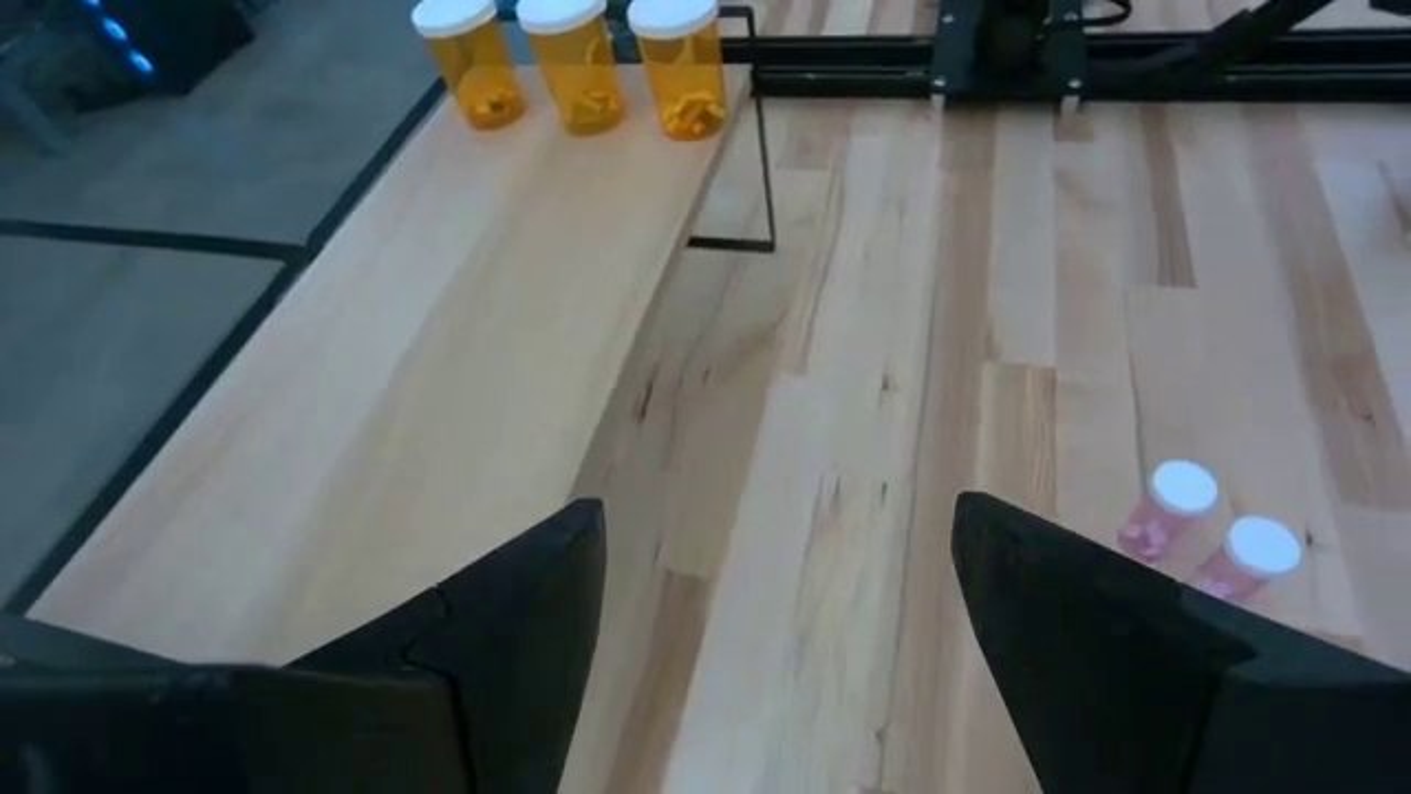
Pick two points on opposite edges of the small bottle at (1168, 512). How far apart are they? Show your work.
Actual size ≈ 2.6 cm
Edge pixels: (1146, 490), (1184, 528)
Size in pixels = √((1184 - 1146)² + (528 - 490)²) = 54 px
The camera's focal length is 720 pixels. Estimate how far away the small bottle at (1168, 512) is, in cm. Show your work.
Depth = focal length · actual size / size in pixels = 720 · 2.6 / 54 = 34.7 cm
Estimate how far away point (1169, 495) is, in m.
0.324
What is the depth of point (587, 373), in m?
0.303
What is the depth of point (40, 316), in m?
2.033
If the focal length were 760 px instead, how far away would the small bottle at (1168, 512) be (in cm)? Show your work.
Depth = focal length · actual size / size in pixels = 760 · 2.6 / 54 = 36.6 cm
